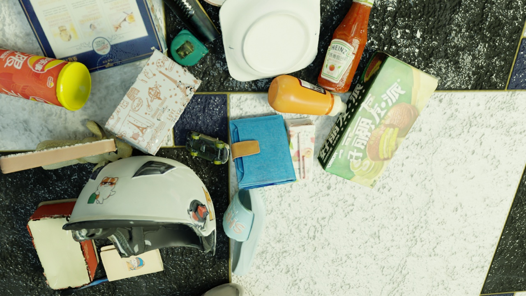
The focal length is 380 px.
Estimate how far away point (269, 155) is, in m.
0.658
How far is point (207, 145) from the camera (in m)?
0.669
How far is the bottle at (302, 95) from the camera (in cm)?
68.2
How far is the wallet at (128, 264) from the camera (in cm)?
79.3
